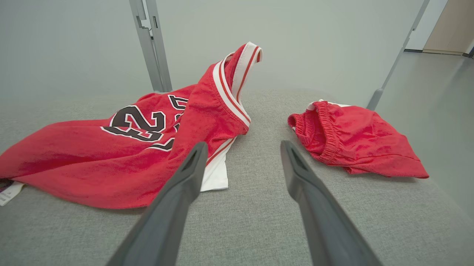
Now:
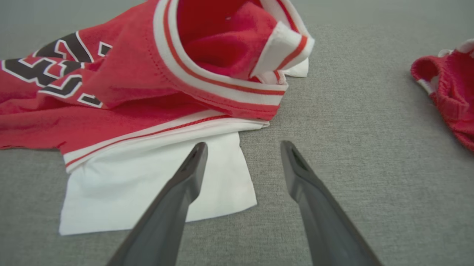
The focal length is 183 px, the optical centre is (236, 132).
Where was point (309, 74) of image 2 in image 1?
hidden
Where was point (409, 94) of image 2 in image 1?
[287, 135]
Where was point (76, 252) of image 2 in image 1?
[65, 246]
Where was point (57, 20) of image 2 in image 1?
[51, 101]
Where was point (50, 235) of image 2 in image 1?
[45, 238]
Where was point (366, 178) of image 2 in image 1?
[256, 181]
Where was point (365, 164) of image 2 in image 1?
[256, 174]
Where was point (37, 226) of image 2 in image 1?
[35, 233]
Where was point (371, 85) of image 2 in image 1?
[265, 133]
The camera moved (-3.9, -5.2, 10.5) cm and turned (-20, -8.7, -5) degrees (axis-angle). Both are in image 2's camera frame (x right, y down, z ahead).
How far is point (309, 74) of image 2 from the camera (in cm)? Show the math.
In image 1: hidden, so can't triangulate
Depth ≈ 19.5 cm
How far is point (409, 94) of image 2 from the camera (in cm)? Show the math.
In image 1: (287, 135)
Lens distortion: too large to triangulate
Depth ≈ 18.2 cm
